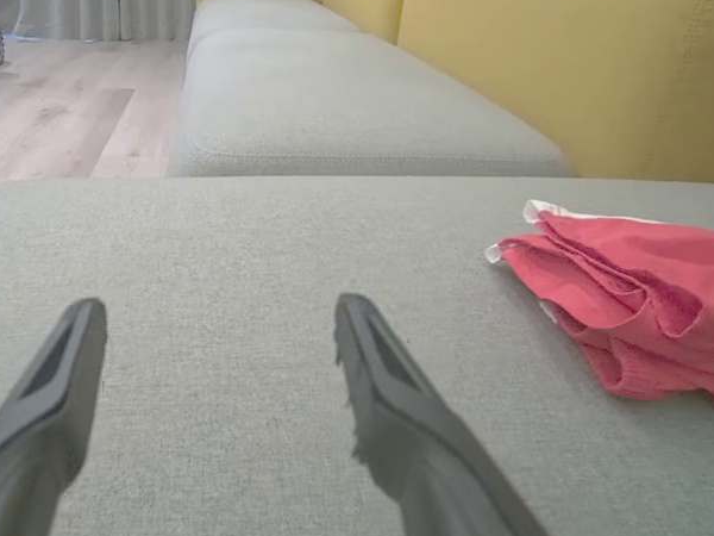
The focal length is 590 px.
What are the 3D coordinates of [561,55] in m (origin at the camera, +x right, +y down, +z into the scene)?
(0.315, -0.337, 0.991)

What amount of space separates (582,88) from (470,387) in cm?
73.5

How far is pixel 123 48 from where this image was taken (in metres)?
3.222

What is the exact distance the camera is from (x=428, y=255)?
1.478 feet

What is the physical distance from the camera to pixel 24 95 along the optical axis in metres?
2.151

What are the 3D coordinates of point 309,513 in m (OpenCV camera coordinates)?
(-0.022, 0.108, 0.267)

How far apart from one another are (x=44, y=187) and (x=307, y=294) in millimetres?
309

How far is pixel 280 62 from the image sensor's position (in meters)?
1.154

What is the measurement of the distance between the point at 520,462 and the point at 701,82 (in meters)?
0.683

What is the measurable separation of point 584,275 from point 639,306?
40 mm

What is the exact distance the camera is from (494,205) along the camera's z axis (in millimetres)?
550

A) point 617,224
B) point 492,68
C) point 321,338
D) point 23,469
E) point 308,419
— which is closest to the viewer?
point 23,469

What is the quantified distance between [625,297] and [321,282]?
172 mm

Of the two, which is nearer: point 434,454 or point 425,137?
point 434,454

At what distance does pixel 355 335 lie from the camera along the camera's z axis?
99mm

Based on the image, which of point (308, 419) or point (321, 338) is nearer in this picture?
point (308, 419)

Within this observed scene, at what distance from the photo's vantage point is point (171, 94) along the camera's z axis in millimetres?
2353

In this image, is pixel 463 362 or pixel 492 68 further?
pixel 492 68

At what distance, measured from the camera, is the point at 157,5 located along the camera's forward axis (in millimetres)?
3592

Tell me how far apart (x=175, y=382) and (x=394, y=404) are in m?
0.249

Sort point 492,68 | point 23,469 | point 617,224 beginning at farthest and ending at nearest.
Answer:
point 492,68 → point 617,224 → point 23,469

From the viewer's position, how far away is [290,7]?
2.152m

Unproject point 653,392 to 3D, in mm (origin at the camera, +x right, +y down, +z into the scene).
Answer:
(148, 63, 344)
